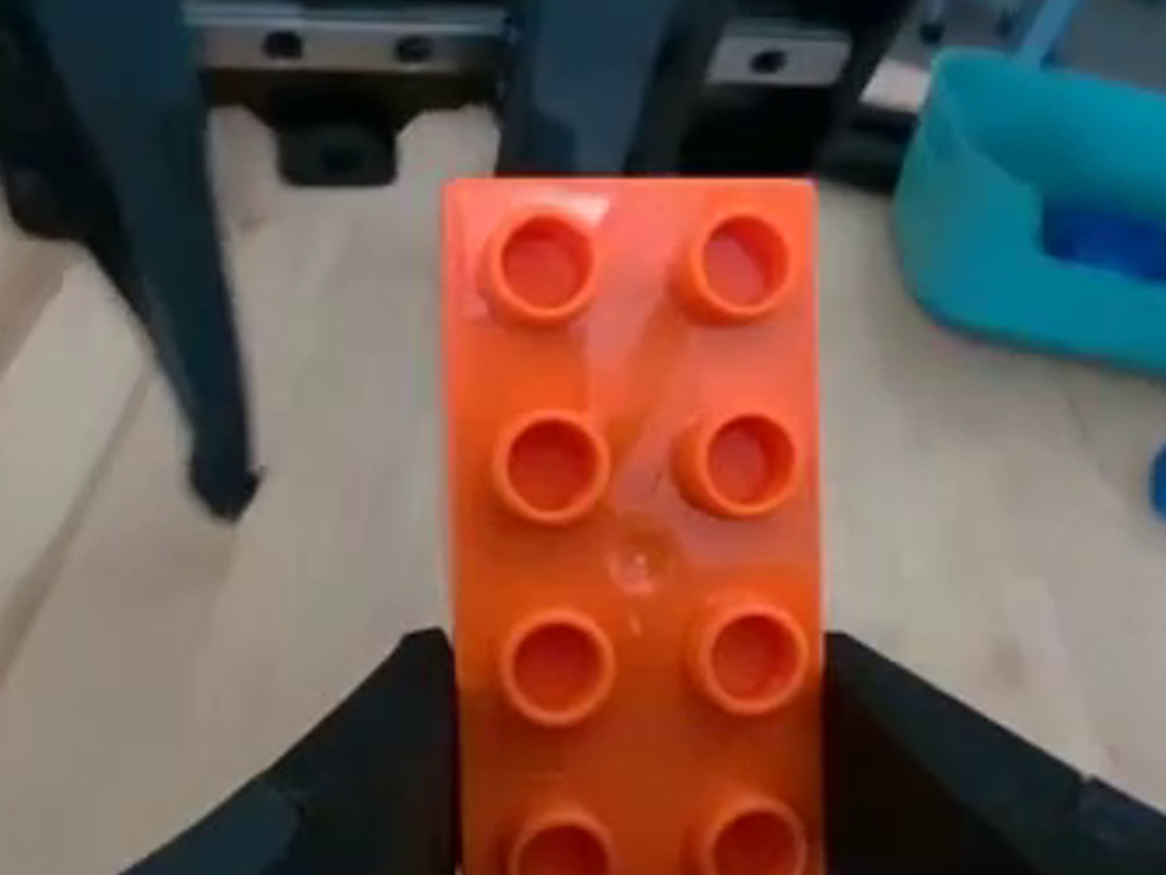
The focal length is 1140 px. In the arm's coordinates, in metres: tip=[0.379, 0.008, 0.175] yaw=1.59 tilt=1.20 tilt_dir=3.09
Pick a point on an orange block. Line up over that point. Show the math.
Orange block: pixel (635, 792)
Spot straight below the gripper: (627, 681)
Error right in the image: about -0.001 m
Error up in the image: about -0.016 m
Image right, in the arm's axes = (cos(yaw), sin(yaw)) = (cos(1.59), sin(1.59)) = (-0.019, 1.000)
Image up, in the arm's axes = (-sin(yaw), cos(yaw)) = (-1.000, -0.019)
Move = error right * image right + error up * image up = -0.001 * (-0.019, 1.000) + (-0.016) * (-1.000, -0.019) = (0.016, -0.001) m
Target = tip + move = (0.379, 0.008) + (0.016, -0.001) = (0.395, 0.007) m
Length of the move = sqrt(0.016^2 + (-0.001)^2) = 0.016 m
Lined up already (within 0.02 m)? 0.016 < 0.02, so yes
